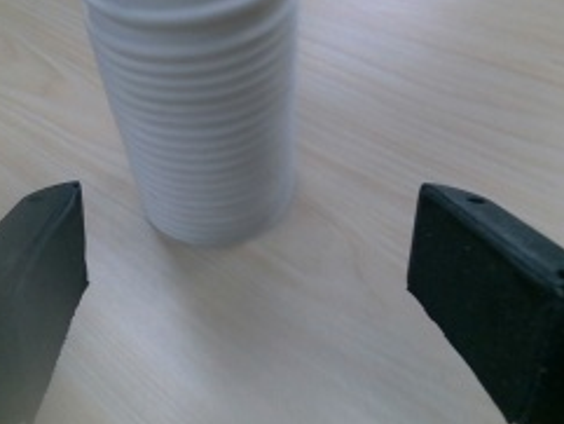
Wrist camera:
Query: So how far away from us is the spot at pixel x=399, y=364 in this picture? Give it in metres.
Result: About 0.191 metres from the camera.
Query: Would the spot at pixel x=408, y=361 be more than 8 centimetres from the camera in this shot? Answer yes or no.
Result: Yes.
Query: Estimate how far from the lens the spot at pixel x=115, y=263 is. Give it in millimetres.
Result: I'd estimate 214 millimetres.
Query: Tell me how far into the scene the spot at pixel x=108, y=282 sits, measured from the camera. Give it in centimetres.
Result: I'd estimate 20.9 centimetres.
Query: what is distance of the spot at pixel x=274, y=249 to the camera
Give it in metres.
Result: Approximately 0.220 metres.
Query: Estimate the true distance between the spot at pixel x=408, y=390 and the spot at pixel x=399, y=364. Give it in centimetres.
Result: About 0.9 centimetres, straight-line.
